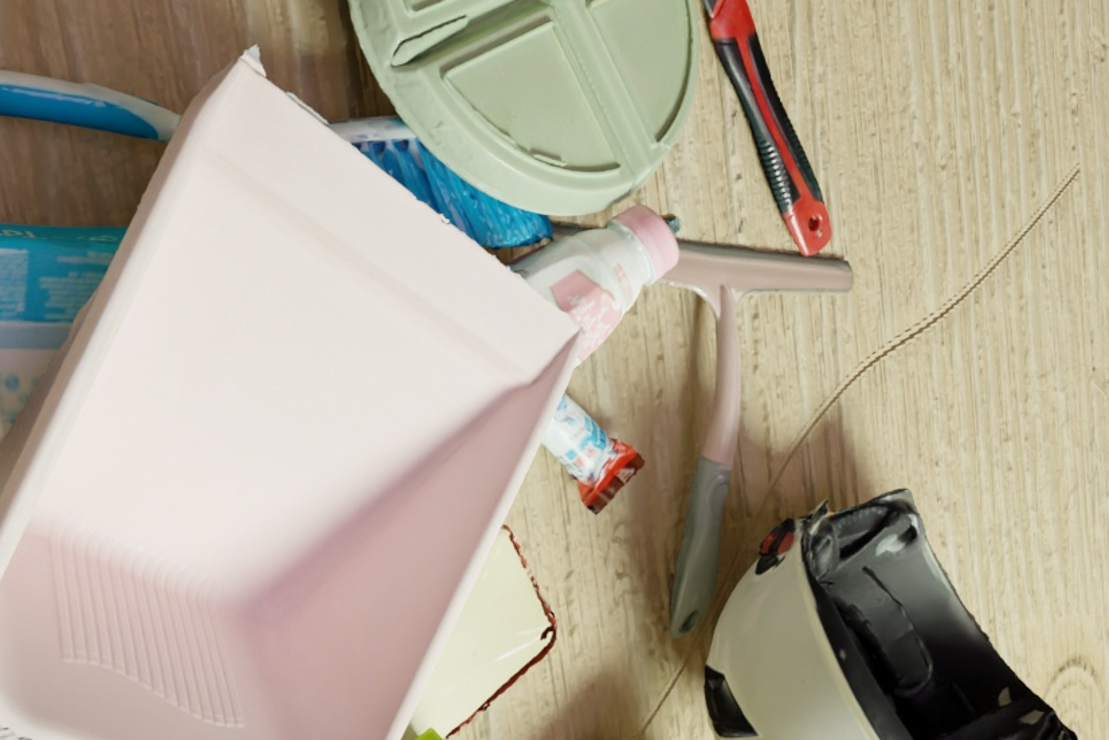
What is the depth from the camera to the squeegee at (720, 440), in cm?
75.2
